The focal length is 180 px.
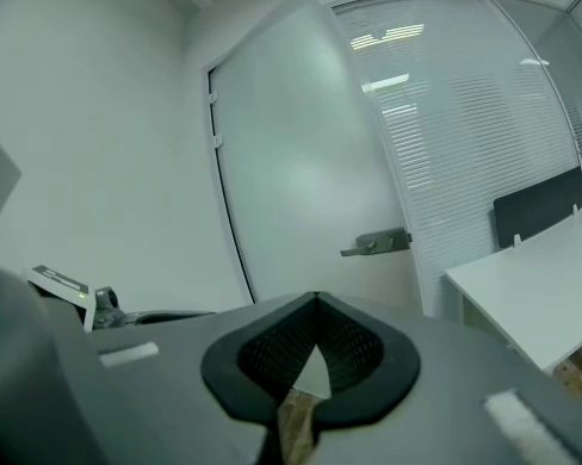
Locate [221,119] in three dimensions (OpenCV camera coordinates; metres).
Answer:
(-0.442, -0.662, 0.941)

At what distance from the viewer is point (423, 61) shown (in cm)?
48.2

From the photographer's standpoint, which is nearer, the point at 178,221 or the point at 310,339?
the point at 310,339

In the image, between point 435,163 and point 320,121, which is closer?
point 435,163

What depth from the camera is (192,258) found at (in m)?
0.959

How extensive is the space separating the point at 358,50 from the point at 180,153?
119.3cm

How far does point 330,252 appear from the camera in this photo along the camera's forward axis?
82.0 cm

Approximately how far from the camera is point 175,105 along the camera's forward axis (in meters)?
0.979

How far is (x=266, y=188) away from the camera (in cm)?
89.2

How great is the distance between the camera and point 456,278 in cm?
52.9

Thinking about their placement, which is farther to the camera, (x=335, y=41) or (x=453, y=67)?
(x=335, y=41)

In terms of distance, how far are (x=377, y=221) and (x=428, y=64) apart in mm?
825

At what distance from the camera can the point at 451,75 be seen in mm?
447

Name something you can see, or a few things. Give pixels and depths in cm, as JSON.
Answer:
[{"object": "handle", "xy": [377, 243], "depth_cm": 73.1}]

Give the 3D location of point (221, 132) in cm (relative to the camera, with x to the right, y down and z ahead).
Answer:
(-43.0, -57.4, 95.1)

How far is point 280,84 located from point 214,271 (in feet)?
3.604

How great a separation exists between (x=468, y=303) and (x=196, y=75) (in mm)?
2052

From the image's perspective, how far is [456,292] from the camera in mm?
618
